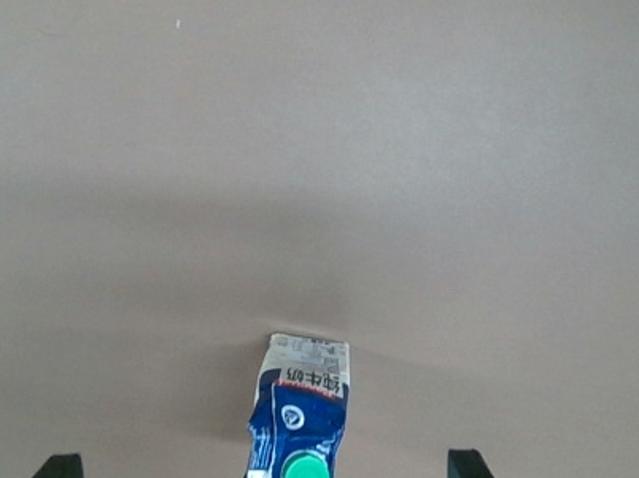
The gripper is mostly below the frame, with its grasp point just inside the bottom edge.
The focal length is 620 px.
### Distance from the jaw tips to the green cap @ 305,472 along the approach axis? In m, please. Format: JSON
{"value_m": 0.232}

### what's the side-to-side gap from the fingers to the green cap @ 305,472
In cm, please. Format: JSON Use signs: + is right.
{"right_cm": 1.2}

